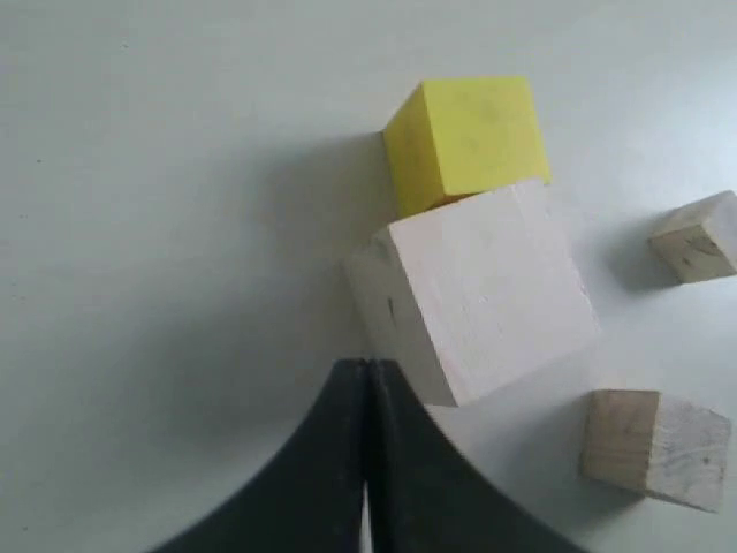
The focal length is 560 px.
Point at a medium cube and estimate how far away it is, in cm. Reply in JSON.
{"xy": [469, 293], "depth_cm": 23.8}
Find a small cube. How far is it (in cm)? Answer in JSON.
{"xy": [653, 444], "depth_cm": 28.6}
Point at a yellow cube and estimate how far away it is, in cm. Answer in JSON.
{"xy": [464, 137], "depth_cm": 27.2}
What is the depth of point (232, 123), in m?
0.30
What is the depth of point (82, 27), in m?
0.29
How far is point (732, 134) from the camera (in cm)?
41.8
